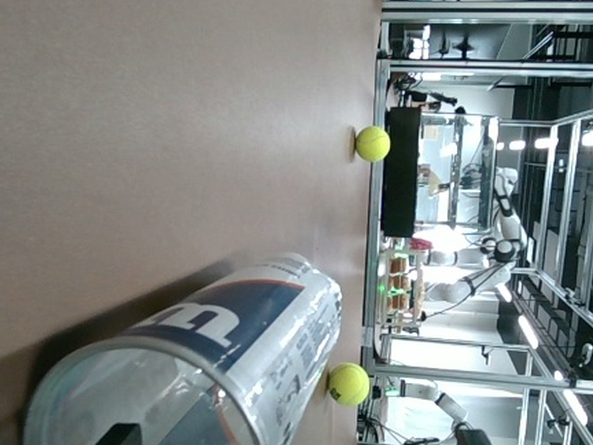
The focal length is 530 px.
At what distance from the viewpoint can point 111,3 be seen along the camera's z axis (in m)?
0.199

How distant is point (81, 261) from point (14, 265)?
32 mm

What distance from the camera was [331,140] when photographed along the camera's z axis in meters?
0.728

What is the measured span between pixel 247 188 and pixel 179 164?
0.115 meters

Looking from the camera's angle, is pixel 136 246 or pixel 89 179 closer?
pixel 89 179

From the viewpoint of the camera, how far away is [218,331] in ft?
0.617

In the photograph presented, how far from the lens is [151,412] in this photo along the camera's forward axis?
8.23 inches

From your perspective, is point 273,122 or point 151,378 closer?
point 151,378

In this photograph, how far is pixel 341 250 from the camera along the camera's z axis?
0.895 m

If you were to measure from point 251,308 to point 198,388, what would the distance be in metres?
0.043

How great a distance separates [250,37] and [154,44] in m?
0.139

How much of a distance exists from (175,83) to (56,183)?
0.098 m

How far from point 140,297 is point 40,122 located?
3.49 inches

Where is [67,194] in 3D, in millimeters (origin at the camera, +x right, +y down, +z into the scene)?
(-74, -9, 178)

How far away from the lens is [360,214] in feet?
3.924

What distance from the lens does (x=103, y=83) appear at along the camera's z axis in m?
0.196

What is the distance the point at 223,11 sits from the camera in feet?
1.014

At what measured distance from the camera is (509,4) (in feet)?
4.141

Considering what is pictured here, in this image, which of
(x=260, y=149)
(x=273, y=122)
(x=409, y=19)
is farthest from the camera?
(x=409, y=19)

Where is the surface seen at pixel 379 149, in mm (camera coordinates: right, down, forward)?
(162, -141, 1033)

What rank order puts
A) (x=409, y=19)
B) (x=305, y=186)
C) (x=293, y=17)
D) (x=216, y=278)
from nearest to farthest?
(x=216, y=278) → (x=293, y=17) → (x=305, y=186) → (x=409, y=19)

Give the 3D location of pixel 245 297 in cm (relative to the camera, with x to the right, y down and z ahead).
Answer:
(-2.1, 3.2, 22.4)

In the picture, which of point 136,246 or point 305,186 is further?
point 305,186
